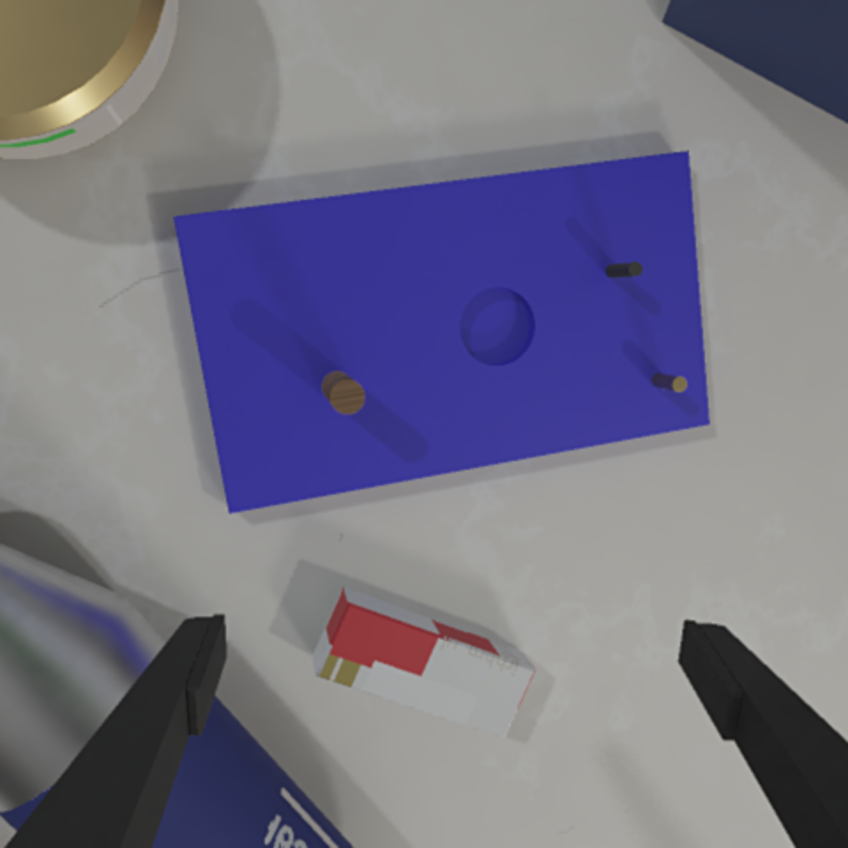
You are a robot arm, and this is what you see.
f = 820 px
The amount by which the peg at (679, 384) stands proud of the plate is 1.3 cm.
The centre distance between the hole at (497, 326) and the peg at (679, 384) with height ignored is 5.4 cm.
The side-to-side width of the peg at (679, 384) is 0.5 cm.
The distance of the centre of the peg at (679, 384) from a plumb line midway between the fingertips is 9.8 cm.
